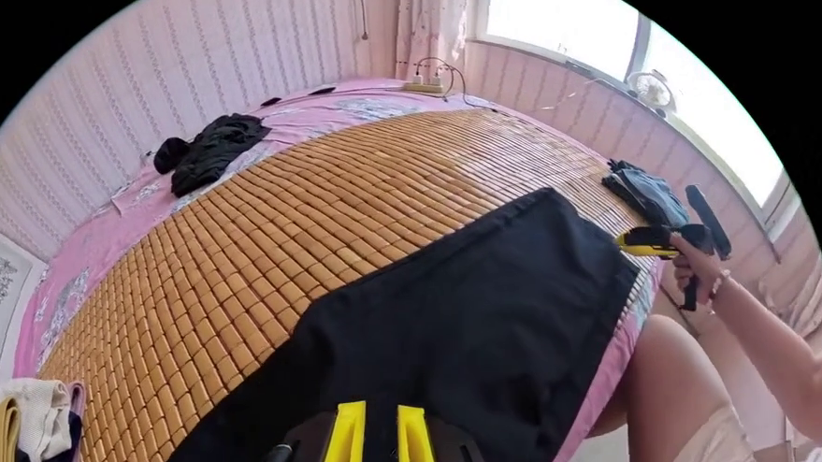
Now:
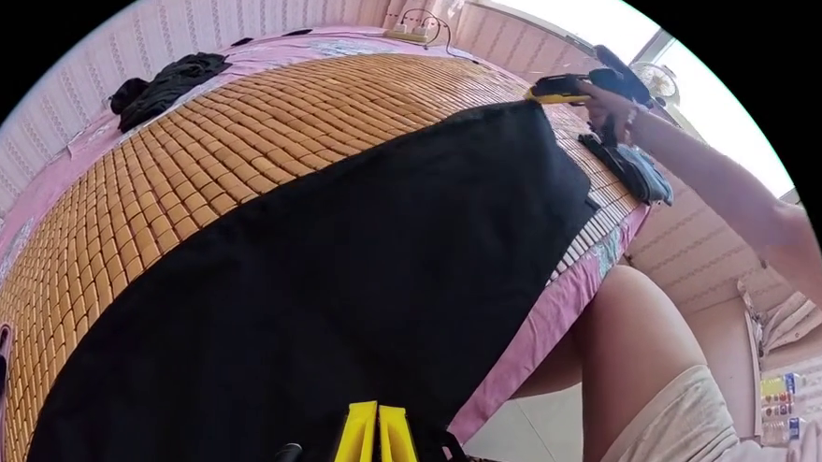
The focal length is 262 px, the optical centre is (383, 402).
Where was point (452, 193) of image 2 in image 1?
[517, 283]
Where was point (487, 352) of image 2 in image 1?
[559, 428]
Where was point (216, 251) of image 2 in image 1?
[335, 351]
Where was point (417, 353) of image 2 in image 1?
[511, 438]
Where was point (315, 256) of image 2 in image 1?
[424, 359]
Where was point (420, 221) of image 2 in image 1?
[499, 317]
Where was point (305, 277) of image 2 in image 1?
[419, 378]
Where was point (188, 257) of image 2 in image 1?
[309, 356]
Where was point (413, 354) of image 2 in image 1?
[508, 439]
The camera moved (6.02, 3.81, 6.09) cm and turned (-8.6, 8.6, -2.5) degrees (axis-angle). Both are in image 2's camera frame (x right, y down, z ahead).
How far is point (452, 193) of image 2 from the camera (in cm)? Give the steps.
In image 1: (517, 283)
Lens distortion: too large to triangulate
Depth ≈ 22.4 cm
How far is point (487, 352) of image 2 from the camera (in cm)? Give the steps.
In image 1: (559, 428)
Lens distortion: too large to triangulate
Depth ≈ 20.4 cm
